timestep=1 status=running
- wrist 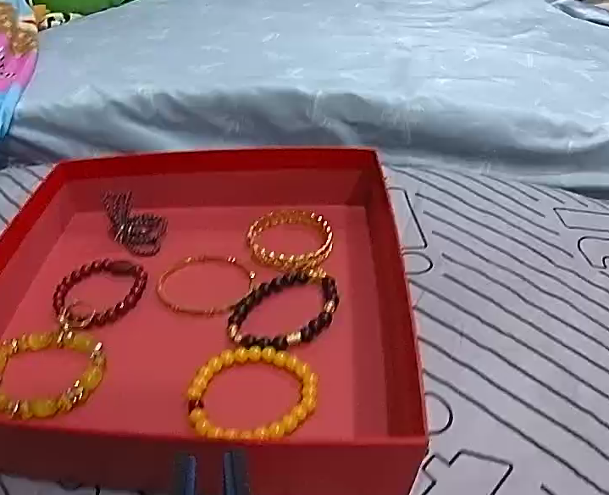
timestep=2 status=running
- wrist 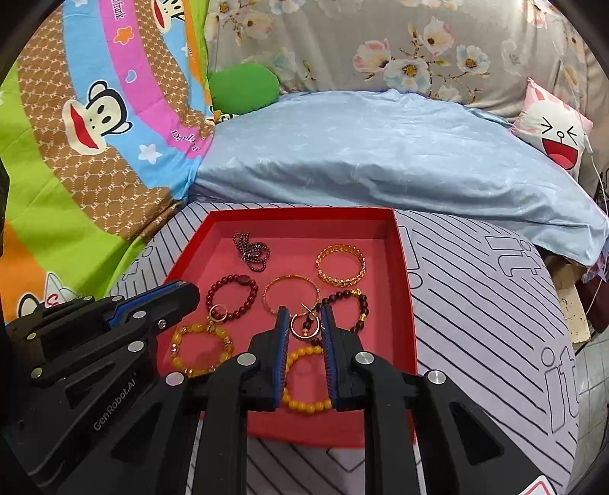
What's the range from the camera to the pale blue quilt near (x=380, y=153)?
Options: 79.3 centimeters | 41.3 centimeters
41.3 centimeters
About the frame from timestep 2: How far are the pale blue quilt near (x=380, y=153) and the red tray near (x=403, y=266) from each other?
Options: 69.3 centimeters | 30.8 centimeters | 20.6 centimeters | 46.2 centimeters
30.8 centimeters
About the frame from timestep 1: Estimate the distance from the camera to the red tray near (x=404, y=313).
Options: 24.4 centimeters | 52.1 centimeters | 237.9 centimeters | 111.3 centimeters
24.4 centimeters
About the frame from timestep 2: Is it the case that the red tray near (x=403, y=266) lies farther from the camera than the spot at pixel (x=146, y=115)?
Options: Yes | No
No
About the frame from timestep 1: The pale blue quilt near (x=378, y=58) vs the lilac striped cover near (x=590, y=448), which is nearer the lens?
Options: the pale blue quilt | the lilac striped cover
the lilac striped cover
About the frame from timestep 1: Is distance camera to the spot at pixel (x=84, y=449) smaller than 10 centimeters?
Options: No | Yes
No
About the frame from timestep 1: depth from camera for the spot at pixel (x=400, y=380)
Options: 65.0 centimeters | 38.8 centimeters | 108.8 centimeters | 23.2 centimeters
23.2 centimeters
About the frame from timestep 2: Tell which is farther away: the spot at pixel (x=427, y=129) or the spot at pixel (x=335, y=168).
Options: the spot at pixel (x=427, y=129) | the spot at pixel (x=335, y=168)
the spot at pixel (x=427, y=129)
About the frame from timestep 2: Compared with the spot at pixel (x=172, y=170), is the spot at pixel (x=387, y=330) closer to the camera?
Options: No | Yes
Yes
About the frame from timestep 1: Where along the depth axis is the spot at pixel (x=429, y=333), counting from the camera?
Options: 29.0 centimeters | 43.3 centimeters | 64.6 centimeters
29.0 centimeters
